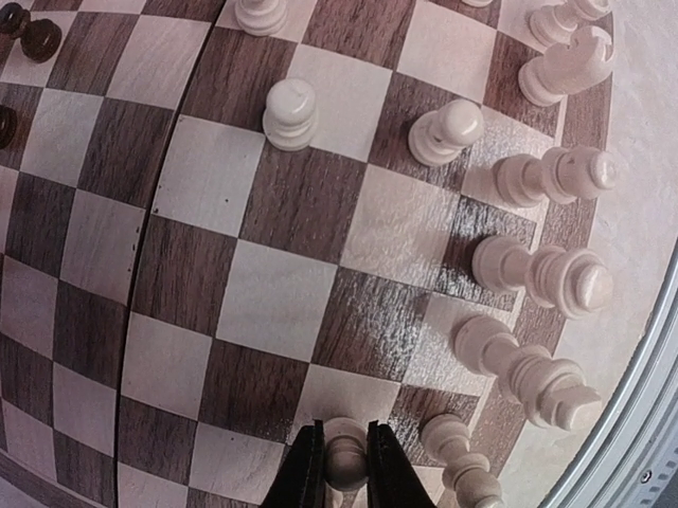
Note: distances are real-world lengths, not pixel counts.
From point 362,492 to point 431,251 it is 0.09 m.
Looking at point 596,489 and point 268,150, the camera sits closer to point 268,150.
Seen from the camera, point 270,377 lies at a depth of 0.11 m.
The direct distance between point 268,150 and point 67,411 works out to 0.12 m.
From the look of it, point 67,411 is 0.10 m from the camera.
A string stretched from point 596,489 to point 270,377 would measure 0.21 m.
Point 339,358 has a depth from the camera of 0.11 m.
